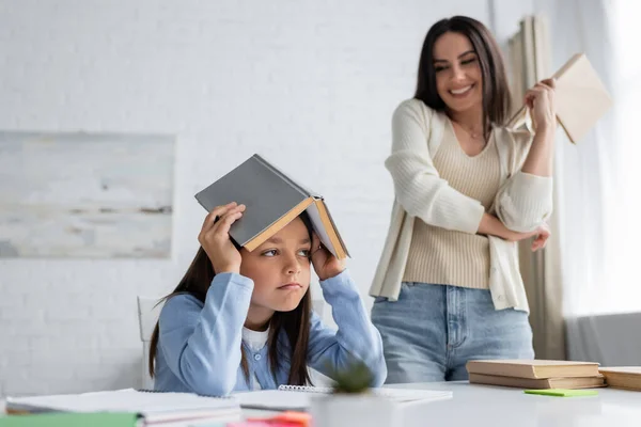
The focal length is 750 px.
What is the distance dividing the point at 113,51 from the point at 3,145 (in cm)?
71

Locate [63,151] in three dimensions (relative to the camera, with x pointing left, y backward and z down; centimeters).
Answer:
(126, -369, -31)

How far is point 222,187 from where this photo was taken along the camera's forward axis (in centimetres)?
134

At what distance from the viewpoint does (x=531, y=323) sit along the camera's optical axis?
330 cm

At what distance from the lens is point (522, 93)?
3490 mm

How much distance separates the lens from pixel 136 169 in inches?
145

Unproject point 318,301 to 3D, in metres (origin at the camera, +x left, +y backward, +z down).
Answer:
(0.01, -2.44, 0.29)

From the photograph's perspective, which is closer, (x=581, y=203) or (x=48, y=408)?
(x=48, y=408)

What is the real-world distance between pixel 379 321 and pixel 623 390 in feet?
1.84

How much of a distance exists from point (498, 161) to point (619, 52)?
1221 mm

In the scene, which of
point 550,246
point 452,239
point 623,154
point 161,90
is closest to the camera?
point 452,239

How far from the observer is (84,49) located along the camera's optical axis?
3.76 metres

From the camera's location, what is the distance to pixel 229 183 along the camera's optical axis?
4.38ft

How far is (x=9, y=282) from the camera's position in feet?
11.7

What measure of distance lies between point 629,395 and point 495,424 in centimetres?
49

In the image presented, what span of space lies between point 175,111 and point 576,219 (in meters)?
1.98

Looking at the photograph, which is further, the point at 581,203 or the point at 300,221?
the point at 581,203

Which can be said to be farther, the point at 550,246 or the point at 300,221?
the point at 550,246

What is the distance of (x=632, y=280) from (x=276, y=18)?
2.19 metres

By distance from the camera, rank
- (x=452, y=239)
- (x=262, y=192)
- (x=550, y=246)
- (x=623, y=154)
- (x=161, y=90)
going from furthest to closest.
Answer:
1. (x=161, y=90)
2. (x=550, y=246)
3. (x=623, y=154)
4. (x=452, y=239)
5. (x=262, y=192)

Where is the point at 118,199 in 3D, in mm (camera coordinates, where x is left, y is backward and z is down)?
(984, -3668, -70)

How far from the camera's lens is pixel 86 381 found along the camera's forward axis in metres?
3.54

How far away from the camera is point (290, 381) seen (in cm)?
142
